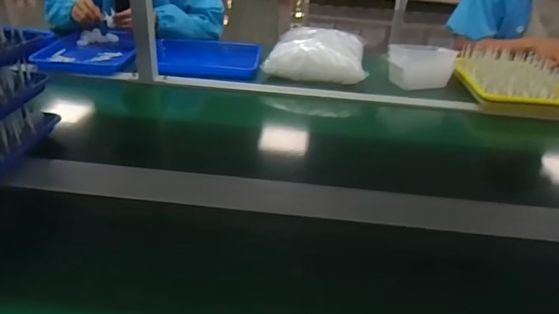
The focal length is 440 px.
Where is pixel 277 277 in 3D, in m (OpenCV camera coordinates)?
(-0.004, 0.222, 0.805)

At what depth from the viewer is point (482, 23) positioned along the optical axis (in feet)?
4.616

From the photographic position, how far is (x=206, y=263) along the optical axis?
2.645 feet

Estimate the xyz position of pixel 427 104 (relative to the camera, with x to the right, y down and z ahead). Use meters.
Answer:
(0.403, -0.143, 1.189)

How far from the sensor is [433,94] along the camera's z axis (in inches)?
48.86

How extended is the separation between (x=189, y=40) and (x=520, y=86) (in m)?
0.918

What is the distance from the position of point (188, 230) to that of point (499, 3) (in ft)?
3.902

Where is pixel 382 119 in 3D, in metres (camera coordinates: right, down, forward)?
(0.302, -0.110, 1.277)

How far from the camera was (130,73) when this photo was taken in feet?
3.655

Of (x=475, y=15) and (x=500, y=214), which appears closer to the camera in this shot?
(x=500, y=214)

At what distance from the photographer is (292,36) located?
1191 millimetres

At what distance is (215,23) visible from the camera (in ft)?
4.697

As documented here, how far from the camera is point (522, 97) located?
1043 mm

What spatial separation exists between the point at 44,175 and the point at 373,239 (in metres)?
0.570

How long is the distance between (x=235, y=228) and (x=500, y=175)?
134.4cm

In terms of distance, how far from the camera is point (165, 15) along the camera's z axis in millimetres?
1333

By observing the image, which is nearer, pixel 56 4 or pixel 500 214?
pixel 500 214

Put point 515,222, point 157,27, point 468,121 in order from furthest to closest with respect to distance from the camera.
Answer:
point 157,27, point 468,121, point 515,222

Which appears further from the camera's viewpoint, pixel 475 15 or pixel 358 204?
pixel 475 15

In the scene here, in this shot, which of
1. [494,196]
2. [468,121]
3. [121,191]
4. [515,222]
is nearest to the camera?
[515,222]

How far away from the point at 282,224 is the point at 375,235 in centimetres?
17.2

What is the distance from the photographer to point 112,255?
2.482 feet

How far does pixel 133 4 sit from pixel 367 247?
0.757 m
